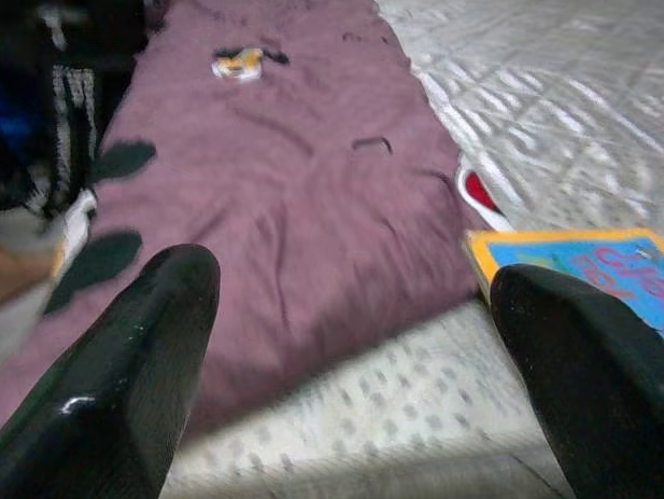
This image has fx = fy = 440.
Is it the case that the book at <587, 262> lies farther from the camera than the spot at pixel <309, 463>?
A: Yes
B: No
A: Yes
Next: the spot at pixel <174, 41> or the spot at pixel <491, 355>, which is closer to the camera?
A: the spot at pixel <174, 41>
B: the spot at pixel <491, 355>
B: the spot at pixel <491, 355>
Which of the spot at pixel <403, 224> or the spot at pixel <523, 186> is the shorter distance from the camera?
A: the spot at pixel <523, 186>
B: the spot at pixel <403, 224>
B: the spot at pixel <403, 224>
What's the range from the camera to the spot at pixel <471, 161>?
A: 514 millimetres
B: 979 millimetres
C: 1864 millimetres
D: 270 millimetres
A: 514 millimetres
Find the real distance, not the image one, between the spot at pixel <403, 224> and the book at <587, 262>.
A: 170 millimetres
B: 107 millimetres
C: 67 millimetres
A: 170 millimetres
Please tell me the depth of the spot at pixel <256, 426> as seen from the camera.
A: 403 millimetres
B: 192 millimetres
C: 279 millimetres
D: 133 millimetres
C: 279 millimetres
